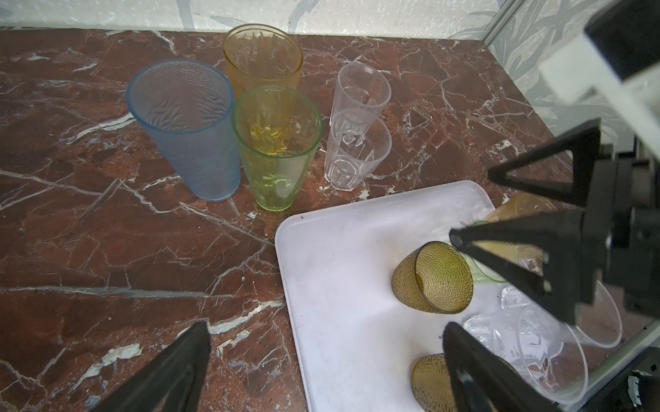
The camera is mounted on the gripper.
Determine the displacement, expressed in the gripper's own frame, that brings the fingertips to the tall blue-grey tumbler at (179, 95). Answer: Left by 15.2 cm, up by 7.5 cm and forward by 19.8 cm.
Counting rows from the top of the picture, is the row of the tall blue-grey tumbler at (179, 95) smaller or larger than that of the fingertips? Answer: Smaller.
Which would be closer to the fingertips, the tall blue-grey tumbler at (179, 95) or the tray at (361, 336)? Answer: The tray.
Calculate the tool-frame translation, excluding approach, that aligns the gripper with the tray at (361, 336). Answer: Right by 4.1 cm and down by 17.7 cm.
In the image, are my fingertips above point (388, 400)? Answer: Yes.
